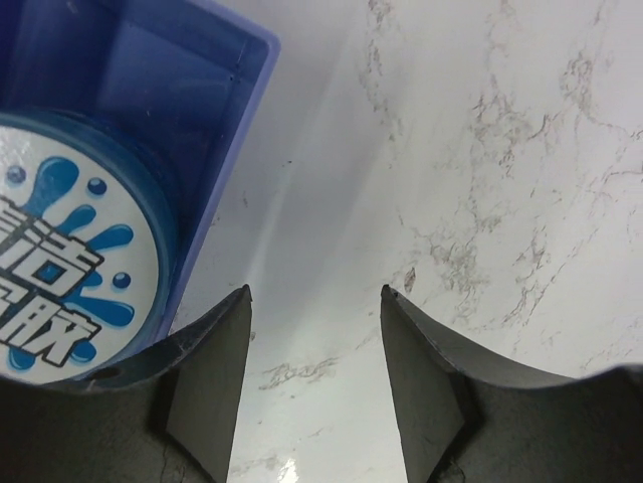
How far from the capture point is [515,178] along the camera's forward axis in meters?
0.190

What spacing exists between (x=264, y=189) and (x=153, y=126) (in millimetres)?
48

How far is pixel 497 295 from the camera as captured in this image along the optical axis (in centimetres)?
20.8

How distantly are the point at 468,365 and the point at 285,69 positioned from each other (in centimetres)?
12.6

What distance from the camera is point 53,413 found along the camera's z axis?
44 mm

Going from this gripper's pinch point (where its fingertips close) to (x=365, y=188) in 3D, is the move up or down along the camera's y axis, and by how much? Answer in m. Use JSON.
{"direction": "up", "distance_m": 0.044}

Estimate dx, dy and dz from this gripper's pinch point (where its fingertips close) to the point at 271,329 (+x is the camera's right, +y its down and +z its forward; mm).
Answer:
(-20, 20, 35)

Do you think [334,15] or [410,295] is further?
[410,295]

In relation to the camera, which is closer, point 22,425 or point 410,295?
point 22,425

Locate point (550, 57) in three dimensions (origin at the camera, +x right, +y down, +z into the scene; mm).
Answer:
(104, -83, 176)

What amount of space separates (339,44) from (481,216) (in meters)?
0.104

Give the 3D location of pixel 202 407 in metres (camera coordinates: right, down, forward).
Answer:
(-0.026, 0.037, 0.087)

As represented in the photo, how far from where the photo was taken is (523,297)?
0.699 feet

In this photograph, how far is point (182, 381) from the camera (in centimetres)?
7.5

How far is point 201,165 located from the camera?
15.4 centimetres

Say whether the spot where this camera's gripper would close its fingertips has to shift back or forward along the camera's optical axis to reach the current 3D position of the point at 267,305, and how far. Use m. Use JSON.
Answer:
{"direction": "forward", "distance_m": 0.030}

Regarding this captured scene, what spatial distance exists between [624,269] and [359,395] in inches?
6.67

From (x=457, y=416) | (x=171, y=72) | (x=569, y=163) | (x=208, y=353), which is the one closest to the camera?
(x=457, y=416)

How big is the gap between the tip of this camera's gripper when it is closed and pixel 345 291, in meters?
0.040

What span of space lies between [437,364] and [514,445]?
25 mm

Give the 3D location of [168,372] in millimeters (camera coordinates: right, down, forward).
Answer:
(-28, 24, 73)

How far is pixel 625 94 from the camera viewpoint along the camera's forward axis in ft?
0.624

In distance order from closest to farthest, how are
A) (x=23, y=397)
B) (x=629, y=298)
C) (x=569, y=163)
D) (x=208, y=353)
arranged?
(x=23, y=397) → (x=208, y=353) → (x=569, y=163) → (x=629, y=298)

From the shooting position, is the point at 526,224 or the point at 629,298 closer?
the point at 526,224

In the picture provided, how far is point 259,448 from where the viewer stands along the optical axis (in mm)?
202

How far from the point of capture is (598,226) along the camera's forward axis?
0.211 metres

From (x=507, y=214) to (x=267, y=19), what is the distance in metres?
0.142
